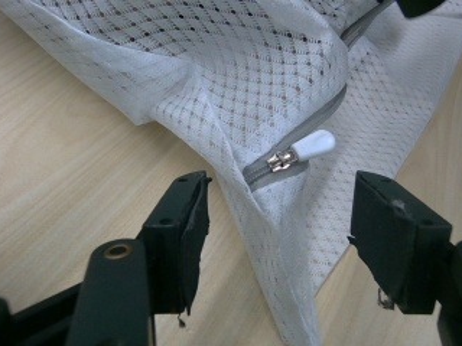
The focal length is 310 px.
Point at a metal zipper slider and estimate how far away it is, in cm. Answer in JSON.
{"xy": [318, 143], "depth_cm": 12.5}
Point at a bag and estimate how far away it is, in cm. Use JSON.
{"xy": [241, 71], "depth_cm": 14.6}
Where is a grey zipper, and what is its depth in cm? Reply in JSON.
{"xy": [260, 173], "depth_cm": 12.5}
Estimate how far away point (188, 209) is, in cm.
7.5
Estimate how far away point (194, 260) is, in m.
0.075
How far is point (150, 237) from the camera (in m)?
0.067
